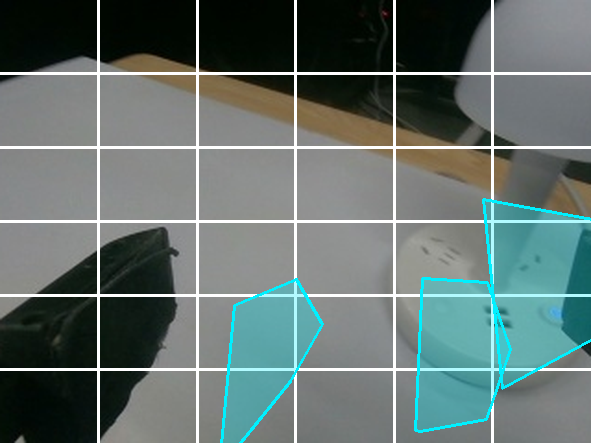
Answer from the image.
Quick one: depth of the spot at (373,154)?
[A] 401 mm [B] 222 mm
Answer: [A] 401 mm
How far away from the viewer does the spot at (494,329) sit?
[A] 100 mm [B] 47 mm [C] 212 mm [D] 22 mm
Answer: [C] 212 mm
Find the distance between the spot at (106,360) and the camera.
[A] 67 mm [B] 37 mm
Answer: [A] 67 mm
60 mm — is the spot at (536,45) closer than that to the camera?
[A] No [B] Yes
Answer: [A] No
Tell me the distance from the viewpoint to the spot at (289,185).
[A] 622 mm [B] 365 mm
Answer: [B] 365 mm
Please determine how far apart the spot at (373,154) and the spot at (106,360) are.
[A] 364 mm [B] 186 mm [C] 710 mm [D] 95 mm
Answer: [A] 364 mm
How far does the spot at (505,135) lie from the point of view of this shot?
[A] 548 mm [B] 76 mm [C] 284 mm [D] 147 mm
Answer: [D] 147 mm
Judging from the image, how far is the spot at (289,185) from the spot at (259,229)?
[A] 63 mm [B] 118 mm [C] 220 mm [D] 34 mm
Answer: [A] 63 mm
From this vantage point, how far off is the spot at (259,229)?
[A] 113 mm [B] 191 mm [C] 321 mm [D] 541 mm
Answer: [C] 321 mm
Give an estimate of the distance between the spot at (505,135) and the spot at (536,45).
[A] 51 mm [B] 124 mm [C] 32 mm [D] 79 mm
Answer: [C] 32 mm
